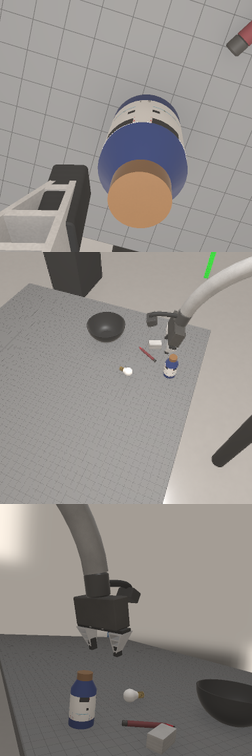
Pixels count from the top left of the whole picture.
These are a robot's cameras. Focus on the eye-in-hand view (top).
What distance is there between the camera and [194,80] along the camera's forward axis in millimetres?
244

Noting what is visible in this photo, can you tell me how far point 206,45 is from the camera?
0.772ft

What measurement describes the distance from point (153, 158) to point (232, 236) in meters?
0.15

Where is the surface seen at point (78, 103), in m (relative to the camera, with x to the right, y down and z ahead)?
(-0.033, -0.016, 0.257)

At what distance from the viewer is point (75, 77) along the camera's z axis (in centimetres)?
25.1

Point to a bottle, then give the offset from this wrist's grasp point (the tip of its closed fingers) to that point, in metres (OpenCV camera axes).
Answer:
[143, 161], offset (-0.010, -0.001, 0.055)

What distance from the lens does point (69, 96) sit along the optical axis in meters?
0.26

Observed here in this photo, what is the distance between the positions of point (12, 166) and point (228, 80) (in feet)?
0.57

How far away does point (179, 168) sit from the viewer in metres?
0.18

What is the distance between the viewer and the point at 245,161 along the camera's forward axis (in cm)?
26.1

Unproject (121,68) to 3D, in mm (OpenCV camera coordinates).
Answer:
(-3, -40, 246)

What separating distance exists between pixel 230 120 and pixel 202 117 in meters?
0.02

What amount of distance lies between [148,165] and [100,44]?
0.11 m

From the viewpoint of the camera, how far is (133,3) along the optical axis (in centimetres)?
23.1

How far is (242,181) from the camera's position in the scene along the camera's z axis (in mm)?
267
